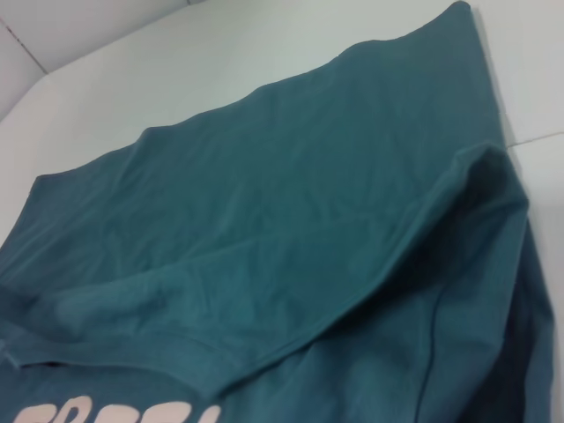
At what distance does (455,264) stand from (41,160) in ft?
2.07

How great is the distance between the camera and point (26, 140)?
2.762 ft

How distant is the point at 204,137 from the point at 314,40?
164 mm

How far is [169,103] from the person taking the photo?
2.152ft

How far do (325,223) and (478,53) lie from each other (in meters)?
0.18

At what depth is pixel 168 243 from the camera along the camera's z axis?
43.1 cm

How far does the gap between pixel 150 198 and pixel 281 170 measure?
146mm

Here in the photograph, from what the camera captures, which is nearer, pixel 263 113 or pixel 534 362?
pixel 534 362

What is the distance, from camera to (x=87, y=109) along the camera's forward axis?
80.2 centimetres

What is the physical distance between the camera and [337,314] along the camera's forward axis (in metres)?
0.29

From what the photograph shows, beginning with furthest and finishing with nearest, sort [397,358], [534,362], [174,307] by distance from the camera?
[174,307] > [397,358] > [534,362]

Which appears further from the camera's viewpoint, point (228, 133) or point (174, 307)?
point (228, 133)

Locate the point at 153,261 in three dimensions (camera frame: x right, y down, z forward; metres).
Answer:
(-0.105, 0.038, 0.423)

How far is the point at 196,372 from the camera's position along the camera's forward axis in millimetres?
313

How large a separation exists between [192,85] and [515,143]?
43.6cm

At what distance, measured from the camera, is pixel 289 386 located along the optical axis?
27.4 centimetres

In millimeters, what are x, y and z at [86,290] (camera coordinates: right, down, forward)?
(-165, 64, 443)

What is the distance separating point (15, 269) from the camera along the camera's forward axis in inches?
21.16

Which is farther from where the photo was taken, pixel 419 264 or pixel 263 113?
pixel 263 113

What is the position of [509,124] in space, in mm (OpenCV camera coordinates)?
(140, -56, 338)

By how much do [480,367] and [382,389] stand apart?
0.04 m

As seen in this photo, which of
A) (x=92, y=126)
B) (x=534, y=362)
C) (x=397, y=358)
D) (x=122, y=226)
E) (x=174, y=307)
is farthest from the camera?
(x=92, y=126)

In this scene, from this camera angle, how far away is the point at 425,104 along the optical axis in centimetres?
39.6
